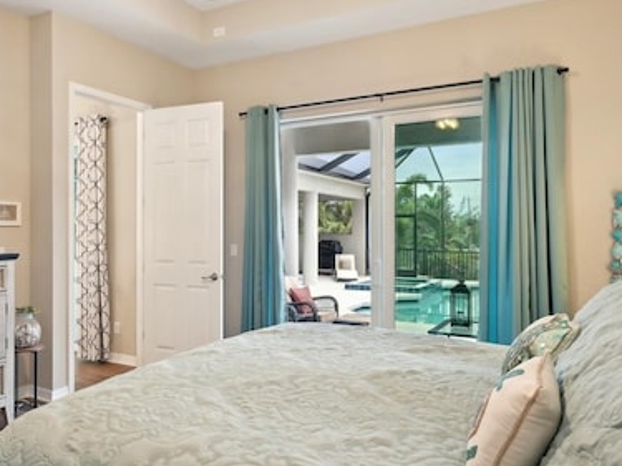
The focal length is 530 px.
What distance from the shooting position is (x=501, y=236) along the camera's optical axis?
3.78m

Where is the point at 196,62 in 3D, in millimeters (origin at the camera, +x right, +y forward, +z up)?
(-1077, 4822, 1594)

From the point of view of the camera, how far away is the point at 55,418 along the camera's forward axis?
4.54 ft

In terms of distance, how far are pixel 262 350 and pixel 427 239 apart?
2.39m

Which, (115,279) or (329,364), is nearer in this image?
(329,364)

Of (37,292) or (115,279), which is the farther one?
(115,279)

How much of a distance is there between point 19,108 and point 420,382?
335 cm

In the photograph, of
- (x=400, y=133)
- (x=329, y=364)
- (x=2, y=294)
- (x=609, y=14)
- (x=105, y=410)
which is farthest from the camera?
(x=400, y=133)

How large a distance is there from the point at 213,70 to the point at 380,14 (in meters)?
1.80

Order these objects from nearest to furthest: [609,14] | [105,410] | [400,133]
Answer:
1. [105,410]
2. [609,14]
3. [400,133]

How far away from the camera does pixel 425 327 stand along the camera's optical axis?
4343mm

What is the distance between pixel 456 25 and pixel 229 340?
2976 mm

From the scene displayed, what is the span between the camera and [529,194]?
3707mm

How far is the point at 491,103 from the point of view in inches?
152

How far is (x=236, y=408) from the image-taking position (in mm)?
1528

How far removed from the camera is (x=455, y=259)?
418 cm

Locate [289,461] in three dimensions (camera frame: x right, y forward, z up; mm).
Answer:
(-51, 1156, -494)

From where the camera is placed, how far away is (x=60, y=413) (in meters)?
1.41

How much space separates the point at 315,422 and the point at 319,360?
0.61 meters

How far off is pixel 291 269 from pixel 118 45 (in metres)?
3.16

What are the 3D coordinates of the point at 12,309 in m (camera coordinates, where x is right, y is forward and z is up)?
(-1.85, 3.11, -0.47)

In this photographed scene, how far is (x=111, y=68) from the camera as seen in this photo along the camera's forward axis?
4118 millimetres

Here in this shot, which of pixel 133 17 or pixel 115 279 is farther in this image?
pixel 115 279
